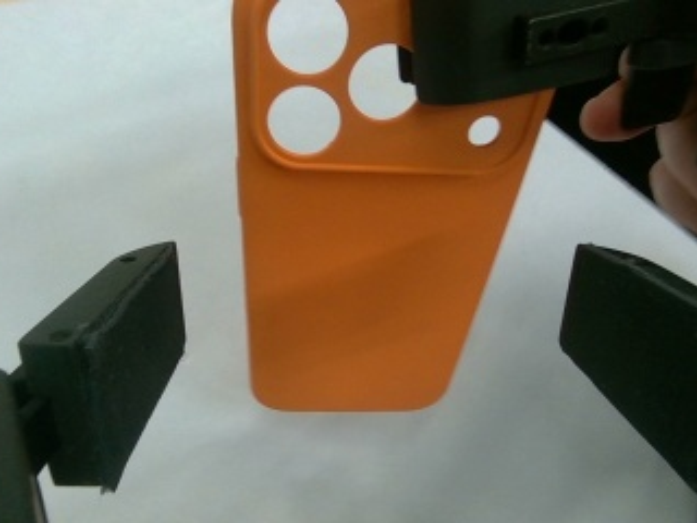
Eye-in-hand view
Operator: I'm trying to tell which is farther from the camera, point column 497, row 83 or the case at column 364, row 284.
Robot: case at column 364, row 284
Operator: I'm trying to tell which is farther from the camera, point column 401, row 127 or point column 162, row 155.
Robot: point column 162, row 155
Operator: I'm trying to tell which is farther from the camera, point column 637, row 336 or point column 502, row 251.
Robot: point column 502, row 251
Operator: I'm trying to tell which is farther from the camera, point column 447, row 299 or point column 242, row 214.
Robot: point column 447, row 299
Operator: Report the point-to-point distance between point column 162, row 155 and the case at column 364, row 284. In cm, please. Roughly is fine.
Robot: 18
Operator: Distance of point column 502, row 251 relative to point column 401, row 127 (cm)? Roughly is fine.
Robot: 23
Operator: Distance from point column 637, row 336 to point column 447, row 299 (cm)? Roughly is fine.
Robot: 6
